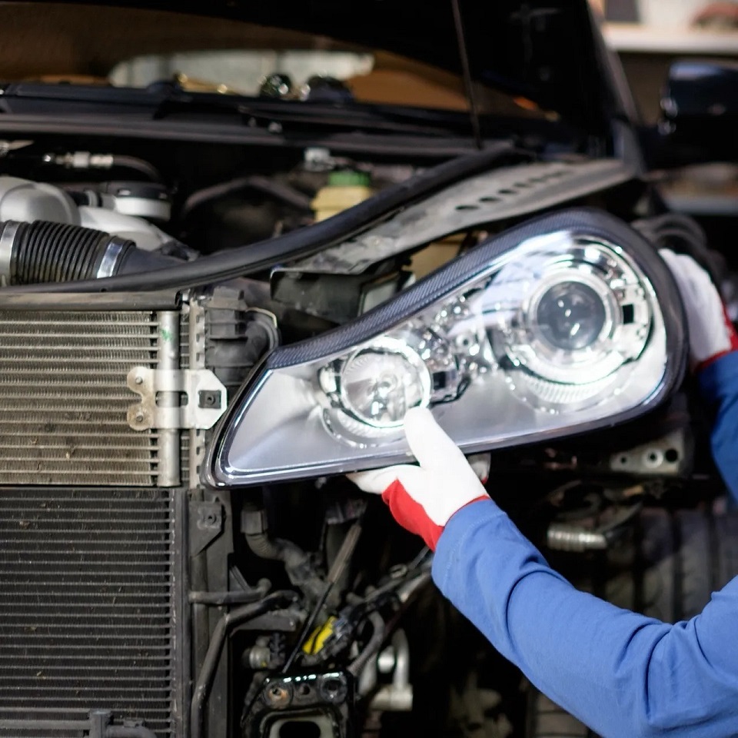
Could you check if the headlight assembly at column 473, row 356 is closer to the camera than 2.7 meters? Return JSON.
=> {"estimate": true}
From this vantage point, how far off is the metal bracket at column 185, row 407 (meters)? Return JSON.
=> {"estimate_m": 1.42}
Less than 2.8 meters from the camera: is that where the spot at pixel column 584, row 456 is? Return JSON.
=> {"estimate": true}
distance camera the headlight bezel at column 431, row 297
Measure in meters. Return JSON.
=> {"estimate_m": 1.43}
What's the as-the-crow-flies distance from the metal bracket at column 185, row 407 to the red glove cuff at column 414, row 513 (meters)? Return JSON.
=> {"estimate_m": 0.27}
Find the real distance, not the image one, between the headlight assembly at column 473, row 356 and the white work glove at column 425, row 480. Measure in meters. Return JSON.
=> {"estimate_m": 0.16}
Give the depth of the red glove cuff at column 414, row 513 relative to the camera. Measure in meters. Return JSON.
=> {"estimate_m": 1.42}
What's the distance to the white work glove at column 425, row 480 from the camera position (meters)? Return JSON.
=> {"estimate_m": 1.40}
